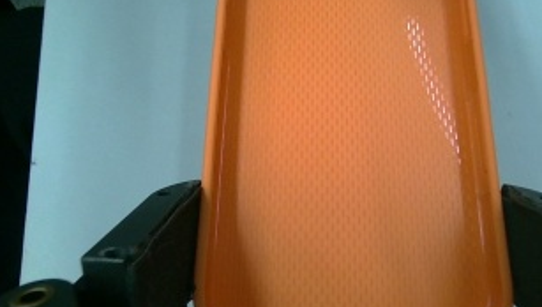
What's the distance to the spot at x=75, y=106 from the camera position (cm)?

approximately 22.1 cm

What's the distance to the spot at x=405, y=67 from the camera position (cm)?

approximately 9.8 cm

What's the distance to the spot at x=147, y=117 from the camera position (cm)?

approximately 21.6 cm

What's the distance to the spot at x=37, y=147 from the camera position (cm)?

approximately 21.5 cm

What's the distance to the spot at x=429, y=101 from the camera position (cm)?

approximately 9.4 cm

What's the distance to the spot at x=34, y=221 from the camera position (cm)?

approximately 20.1 cm

